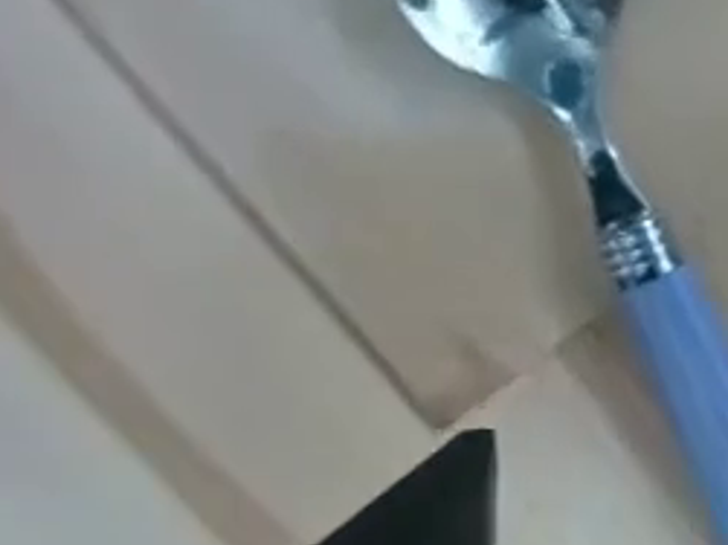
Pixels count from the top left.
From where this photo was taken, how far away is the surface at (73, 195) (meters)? 0.169m
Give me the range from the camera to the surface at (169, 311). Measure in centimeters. 17.0cm
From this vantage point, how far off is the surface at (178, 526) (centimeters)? 17.9cm
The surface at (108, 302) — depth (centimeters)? 17.2cm
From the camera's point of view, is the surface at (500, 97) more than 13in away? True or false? False
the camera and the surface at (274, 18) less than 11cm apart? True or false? False
